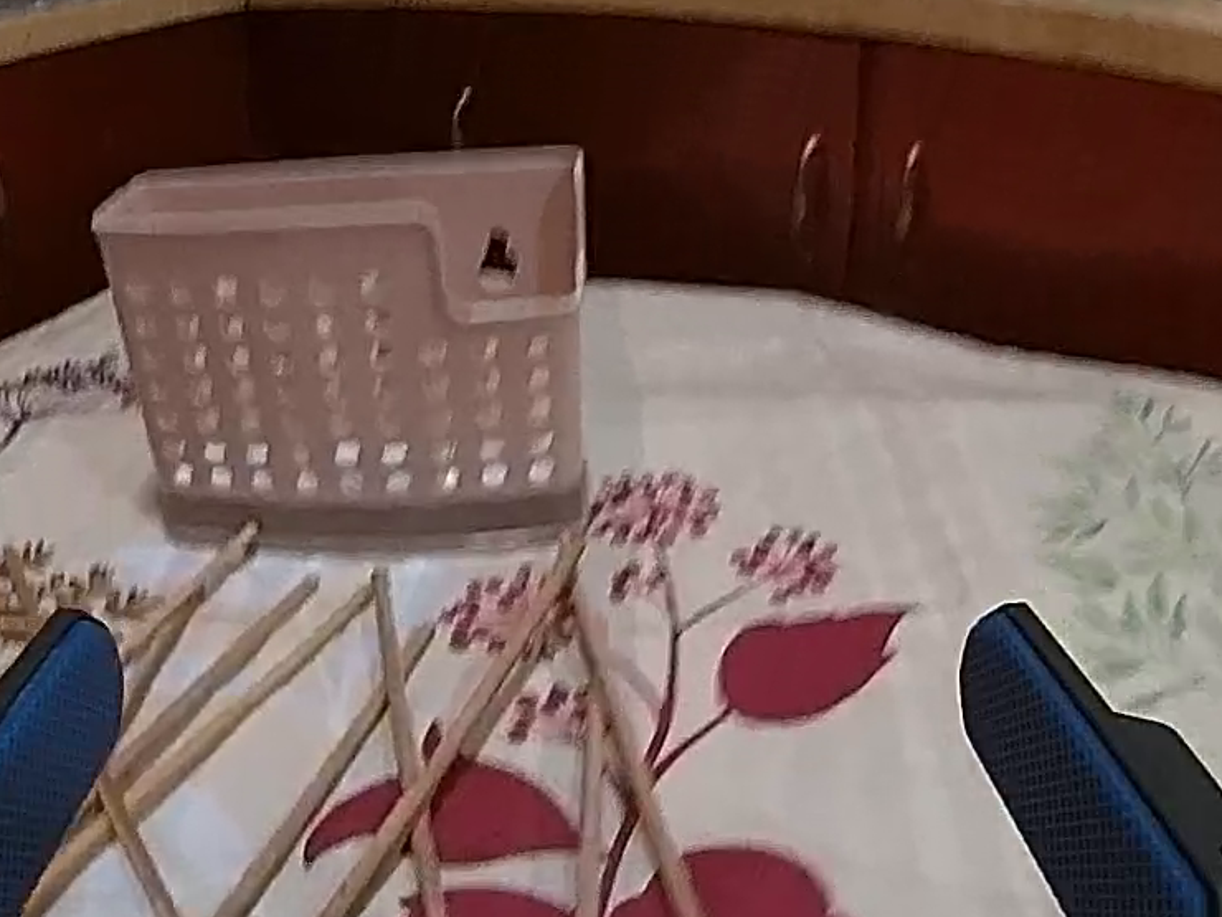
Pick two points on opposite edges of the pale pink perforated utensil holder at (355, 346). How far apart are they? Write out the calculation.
Real size ~ 15.2 cm
Opposite edges: (336, 163), (359, 536)
Size in the image = sqrt((359 - 336)**2 + (536 - 163)**2) = 374 px
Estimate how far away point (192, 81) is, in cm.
105.7
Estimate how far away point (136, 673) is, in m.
0.339
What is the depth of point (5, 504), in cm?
44.1
